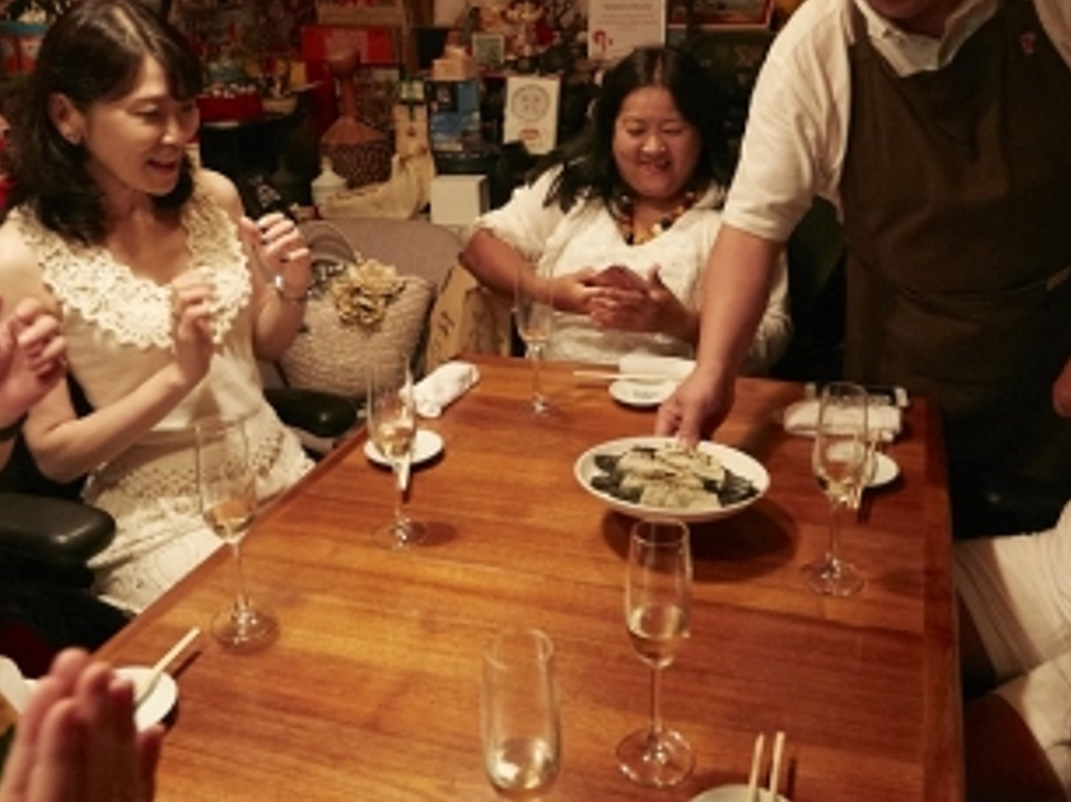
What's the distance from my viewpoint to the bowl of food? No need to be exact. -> 1.4 m
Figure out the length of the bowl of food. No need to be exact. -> 0.2 m
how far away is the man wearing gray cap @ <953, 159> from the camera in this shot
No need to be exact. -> 1.8 m
